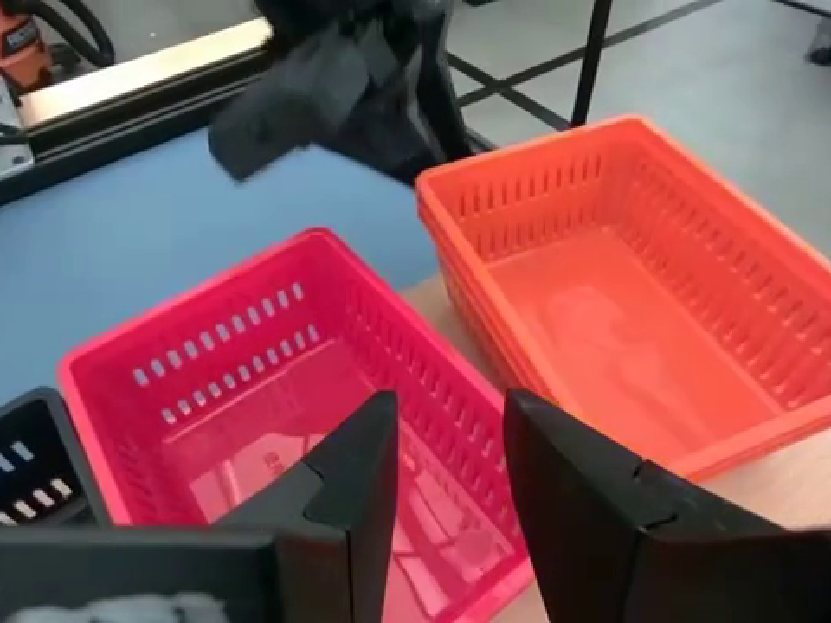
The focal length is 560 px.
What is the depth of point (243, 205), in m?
0.419
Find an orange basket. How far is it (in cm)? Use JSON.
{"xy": [653, 312], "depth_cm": 25.9}
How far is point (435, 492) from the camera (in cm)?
23.0
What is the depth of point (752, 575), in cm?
4.2
